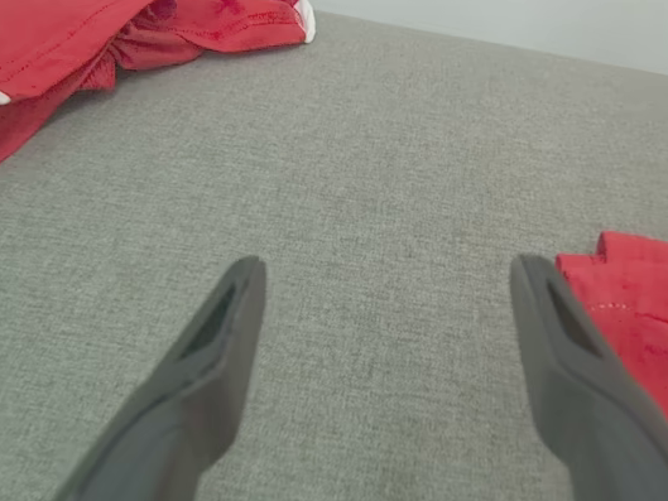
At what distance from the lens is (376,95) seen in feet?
1.056

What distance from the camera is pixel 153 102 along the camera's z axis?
30.0 centimetres

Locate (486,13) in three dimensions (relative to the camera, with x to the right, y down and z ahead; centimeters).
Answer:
(14.8, -23.0, 58.2)

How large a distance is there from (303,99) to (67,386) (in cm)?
18.4

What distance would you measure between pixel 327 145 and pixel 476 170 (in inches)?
2.68

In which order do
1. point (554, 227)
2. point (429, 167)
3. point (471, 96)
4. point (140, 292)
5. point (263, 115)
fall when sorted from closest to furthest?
point (140, 292)
point (554, 227)
point (429, 167)
point (263, 115)
point (471, 96)

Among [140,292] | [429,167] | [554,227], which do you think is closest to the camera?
[140,292]

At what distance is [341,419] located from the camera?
180 mm

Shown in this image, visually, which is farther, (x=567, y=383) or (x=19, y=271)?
(x=19, y=271)

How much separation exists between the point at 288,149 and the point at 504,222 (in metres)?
0.099

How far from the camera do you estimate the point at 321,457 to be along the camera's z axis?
172mm

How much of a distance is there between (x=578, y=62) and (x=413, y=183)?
224mm

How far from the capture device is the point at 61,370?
188 mm

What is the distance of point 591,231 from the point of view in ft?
0.804

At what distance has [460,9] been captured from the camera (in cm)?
58.3

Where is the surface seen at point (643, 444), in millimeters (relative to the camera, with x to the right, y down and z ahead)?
(36, 23, 68)

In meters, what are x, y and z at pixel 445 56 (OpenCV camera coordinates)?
(0.071, -0.123, 0.383)

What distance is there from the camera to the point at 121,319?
0.201 m

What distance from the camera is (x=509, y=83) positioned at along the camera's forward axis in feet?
1.169

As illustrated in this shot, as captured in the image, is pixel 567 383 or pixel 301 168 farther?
pixel 301 168

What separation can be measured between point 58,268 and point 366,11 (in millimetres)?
469

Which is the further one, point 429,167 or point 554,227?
point 429,167

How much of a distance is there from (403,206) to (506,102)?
124 millimetres
